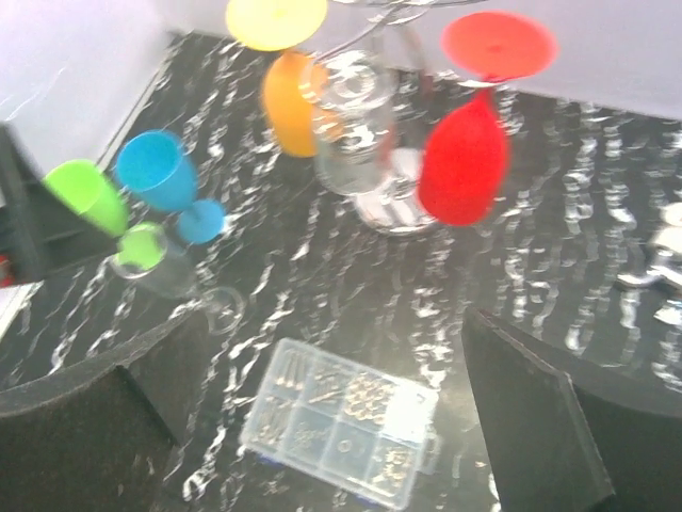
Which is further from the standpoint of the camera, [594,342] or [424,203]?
[594,342]

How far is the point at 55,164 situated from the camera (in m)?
0.760

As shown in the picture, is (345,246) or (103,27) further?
(103,27)

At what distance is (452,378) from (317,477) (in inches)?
7.92

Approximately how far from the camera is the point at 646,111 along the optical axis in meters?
0.671

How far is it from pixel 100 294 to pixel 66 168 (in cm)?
20.3

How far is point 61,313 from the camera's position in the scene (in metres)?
0.678

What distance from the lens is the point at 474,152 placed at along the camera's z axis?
0.388 meters

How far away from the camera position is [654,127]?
0.659 metres

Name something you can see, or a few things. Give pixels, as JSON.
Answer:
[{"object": "blue glass", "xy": [155, 169]}, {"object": "green glass", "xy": [88, 195]}, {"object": "red glass", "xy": [463, 160]}]

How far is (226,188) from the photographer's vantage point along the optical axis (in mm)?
722

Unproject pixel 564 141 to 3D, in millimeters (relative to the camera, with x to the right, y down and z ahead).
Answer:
(325, -166, 671)

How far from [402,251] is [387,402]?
20.9 centimetres

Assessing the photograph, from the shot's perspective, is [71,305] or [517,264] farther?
[71,305]

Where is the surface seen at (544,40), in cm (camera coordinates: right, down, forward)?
(14.4, -15.3, 32.8)

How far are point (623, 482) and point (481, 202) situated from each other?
378mm

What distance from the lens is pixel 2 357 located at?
26.16 inches

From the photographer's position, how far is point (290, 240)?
0.671 meters
